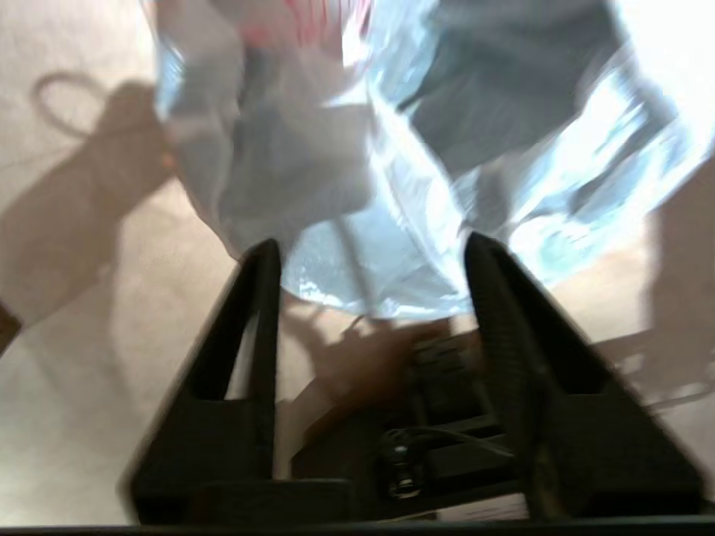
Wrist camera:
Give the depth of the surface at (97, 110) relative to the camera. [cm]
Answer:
47.4 cm
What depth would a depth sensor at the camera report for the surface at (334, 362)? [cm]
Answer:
67.2 cm
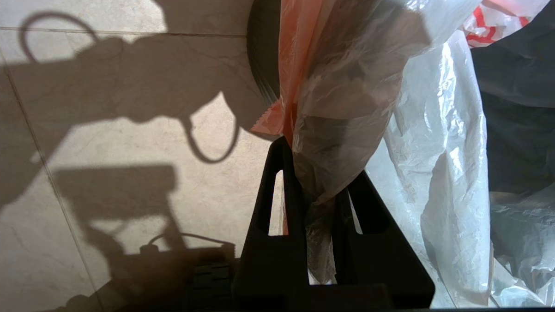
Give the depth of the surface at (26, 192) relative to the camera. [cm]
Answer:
40.0 cm
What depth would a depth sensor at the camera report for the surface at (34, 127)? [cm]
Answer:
36.0 cm
